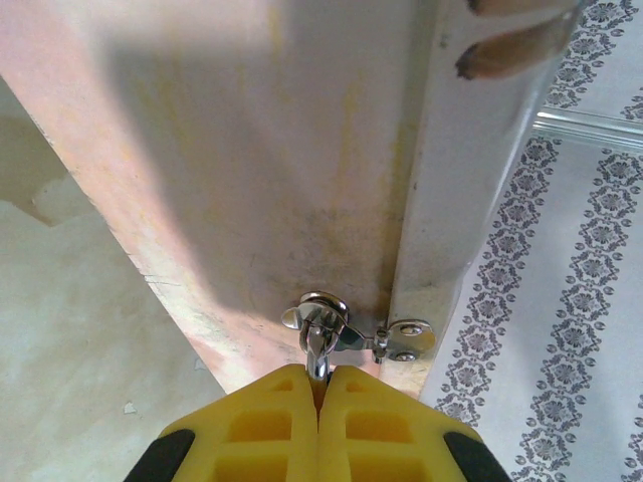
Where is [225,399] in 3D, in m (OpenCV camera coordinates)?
(-0.017, 0.029, 0.074)

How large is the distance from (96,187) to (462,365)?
683 mm

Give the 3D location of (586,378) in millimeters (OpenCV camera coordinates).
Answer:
(426, 210, 613)

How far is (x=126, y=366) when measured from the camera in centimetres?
17.5

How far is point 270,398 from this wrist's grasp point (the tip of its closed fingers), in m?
0.022

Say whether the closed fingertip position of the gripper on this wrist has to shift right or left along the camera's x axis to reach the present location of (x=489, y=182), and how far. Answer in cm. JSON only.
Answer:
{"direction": "right", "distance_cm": 2.5}

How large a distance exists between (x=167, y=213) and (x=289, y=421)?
0.048m

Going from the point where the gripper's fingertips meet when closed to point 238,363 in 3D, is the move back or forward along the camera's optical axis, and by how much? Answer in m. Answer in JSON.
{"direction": "forward", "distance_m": 0.044}

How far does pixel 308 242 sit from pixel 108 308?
0.374 ft

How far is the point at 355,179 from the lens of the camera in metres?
0.064

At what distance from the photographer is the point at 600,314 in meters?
0.629

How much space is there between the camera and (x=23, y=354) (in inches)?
5.00

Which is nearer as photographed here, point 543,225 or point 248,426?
point 248,426

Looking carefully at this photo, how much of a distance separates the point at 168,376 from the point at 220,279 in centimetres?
13.7

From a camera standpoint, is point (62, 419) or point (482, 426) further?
point (482, 426)

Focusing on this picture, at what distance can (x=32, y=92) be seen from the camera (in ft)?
0.215

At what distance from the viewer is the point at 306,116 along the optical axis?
2.27 inches

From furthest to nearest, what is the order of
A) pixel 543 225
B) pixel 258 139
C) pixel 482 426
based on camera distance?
1. pixel 543 225
2. pixel 482 426
3. pixel 258 139

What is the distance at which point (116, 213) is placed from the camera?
88 millimetres

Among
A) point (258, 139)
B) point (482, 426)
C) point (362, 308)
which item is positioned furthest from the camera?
point (482, 426)

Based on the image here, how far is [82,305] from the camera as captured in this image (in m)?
0.143

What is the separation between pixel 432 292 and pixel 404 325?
0.53 inches

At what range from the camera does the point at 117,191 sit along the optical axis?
81 mm

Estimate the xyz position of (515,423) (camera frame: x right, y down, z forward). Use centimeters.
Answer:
(31.9, 28.4, 62.1)

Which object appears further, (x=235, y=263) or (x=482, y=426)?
(x=482, y=426)

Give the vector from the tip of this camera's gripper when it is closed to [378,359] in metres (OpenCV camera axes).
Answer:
(0.016, -0.004, 0.011)

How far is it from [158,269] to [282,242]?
4.3 centimetres
